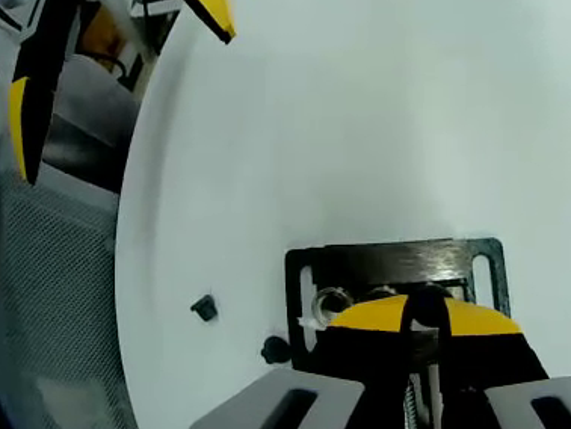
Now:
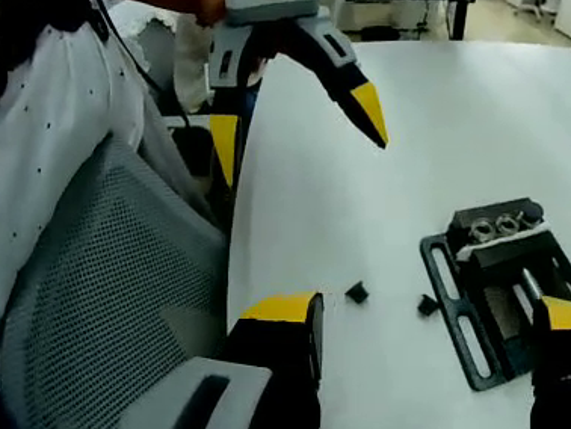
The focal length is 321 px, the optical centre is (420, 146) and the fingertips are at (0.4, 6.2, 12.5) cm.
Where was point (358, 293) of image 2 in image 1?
[204, 310]
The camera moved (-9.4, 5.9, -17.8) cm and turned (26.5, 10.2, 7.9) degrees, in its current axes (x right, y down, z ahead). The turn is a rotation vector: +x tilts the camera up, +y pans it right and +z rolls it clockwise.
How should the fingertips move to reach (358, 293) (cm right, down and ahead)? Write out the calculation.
Same point in image 1: (204, 310)
Lens distortion: too large to triangulate
Estimated depth ≈ 23.8 cm
Right of the camera ≈ -5.1 cm
Down from the camera ≈ 11.9 cm
From the fingertips = (right, down, depth) - fingertips = (-5.1, 11.9, 23.8) - (0.4, 6.2, 12.5) = (-5.5, 5.7, 11.3) cm
Would closing now pinch that exact spot? no
